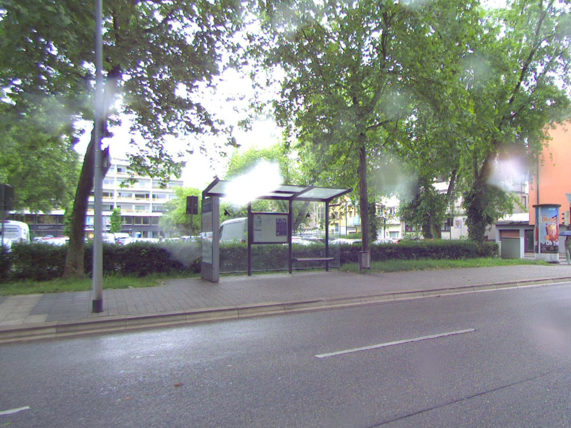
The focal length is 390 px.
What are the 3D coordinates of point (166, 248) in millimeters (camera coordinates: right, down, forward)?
(-3956, 1122, 13531)

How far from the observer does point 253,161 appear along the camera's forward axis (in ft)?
138

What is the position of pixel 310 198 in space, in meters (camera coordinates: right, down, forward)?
(0.93, -0.56, 14.08)

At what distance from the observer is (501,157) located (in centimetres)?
1969

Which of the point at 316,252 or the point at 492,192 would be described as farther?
the point at 492,192

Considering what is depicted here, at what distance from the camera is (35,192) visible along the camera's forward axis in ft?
174

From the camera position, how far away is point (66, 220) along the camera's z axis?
1145cm

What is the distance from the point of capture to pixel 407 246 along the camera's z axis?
59.9 ft

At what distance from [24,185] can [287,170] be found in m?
32.0

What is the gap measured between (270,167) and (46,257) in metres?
30.0

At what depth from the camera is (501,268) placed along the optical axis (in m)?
13.6

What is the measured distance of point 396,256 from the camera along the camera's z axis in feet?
50.4

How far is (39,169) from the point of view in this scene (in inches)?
1914

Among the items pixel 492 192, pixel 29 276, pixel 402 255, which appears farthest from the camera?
pixel 492 192

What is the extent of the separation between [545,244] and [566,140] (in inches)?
630

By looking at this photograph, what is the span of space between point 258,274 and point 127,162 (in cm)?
748

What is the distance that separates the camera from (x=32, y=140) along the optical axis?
22583 millimetres

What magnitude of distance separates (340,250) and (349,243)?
0.52 m

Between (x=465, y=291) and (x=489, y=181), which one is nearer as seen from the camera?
(x=465, y=291)

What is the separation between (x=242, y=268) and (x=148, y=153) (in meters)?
5.78

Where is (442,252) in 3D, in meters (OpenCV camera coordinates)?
(8.09, 1.92, 19.29)

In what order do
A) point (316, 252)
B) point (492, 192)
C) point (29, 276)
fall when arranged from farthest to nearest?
point (492, 192) > point (316, 252) > point (29, 276)

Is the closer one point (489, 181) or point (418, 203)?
point (489, 181)
